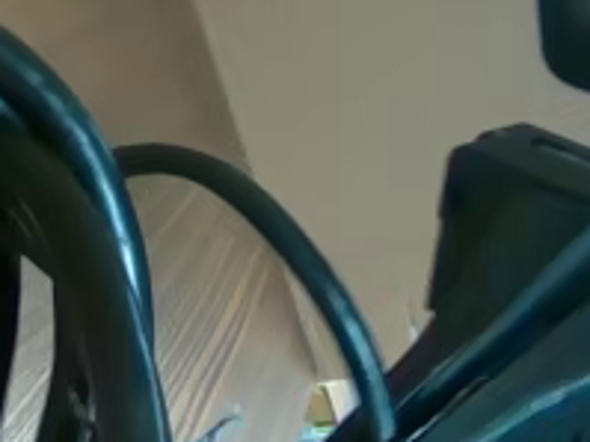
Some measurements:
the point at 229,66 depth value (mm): 944
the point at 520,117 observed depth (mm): 913
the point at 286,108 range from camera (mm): 950
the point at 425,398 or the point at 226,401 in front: point at 425,398
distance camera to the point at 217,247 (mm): 846
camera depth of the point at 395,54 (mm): 911
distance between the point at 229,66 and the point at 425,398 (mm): 805
